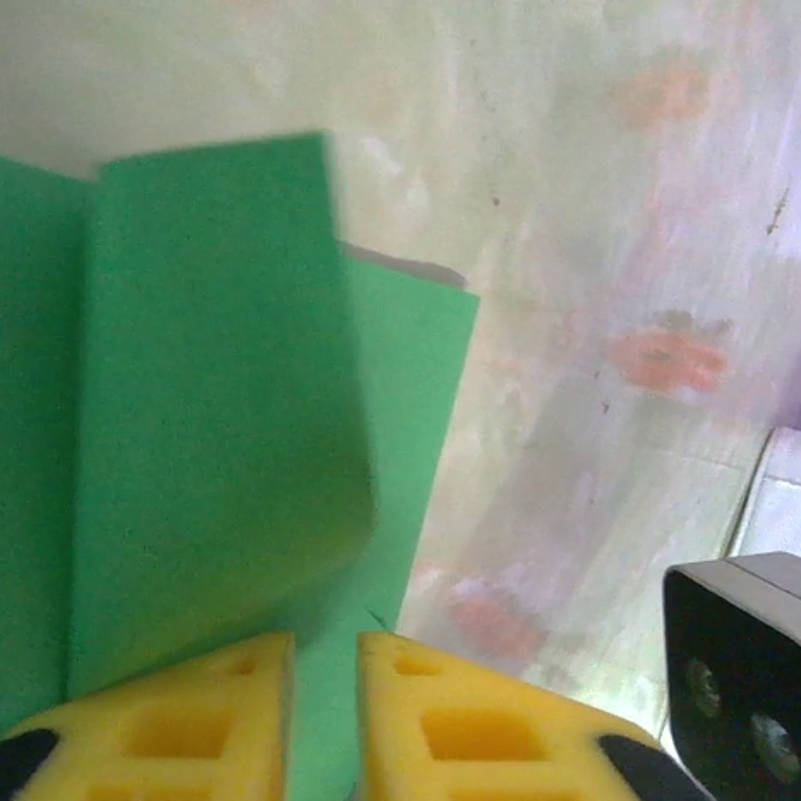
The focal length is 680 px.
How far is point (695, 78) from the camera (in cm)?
16.8
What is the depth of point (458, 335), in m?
0.112
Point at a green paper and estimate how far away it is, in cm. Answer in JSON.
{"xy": [225, 496], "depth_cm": 7.3}
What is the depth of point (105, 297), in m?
0.059
